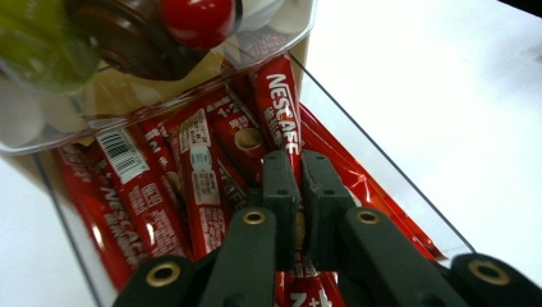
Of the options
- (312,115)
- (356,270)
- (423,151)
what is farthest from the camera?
(423,151)

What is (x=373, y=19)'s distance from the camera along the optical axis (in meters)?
0.333

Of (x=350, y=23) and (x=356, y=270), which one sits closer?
(x=356, y=270)

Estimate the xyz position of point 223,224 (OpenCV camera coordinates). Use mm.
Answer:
(-16, 24, 95)

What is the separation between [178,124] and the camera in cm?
14.4

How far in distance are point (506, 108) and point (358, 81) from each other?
13.2cm

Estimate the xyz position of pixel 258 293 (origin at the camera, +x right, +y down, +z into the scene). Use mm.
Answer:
(-2, 25, 49)

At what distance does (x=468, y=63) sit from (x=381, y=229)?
30.3 cm

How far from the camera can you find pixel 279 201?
7.7cm

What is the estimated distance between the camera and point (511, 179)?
20.2 cm

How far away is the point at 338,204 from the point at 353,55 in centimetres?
25.1

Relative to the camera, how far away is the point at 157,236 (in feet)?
0.358

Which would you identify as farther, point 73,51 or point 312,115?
point 312,115

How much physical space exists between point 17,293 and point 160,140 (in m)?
0.120

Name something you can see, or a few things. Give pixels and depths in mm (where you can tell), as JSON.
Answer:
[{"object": "coffee stick", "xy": [281, 109], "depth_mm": 111}, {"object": "clear tray", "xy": [384, 166]}]

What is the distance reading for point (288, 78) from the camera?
116mm

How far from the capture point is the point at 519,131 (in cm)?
23.0

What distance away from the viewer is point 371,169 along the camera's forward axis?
0.206 meters
